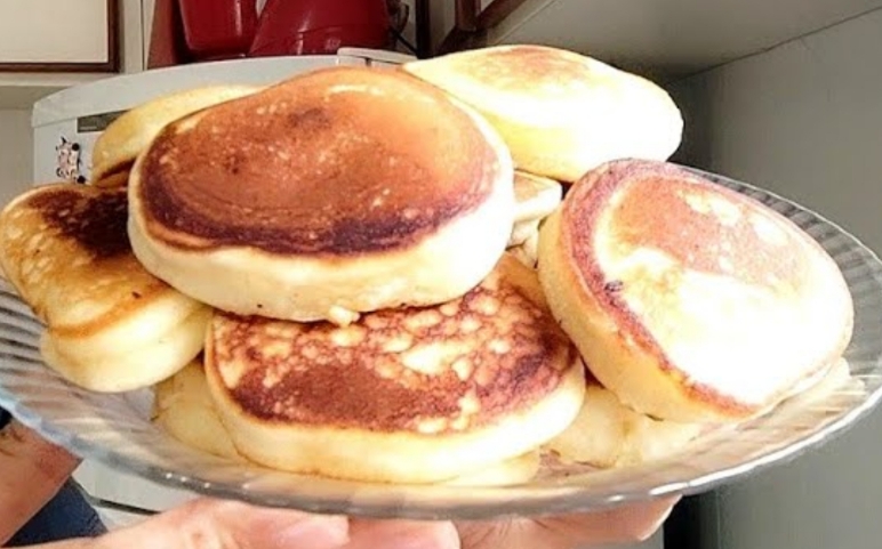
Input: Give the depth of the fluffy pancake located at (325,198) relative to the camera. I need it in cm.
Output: about 48.7 cm
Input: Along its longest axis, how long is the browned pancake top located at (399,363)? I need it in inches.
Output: about 3.7 in
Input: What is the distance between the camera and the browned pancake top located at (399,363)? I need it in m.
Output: about 0.477 m
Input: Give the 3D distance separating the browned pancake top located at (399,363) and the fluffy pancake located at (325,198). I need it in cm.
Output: about 4.8 cm
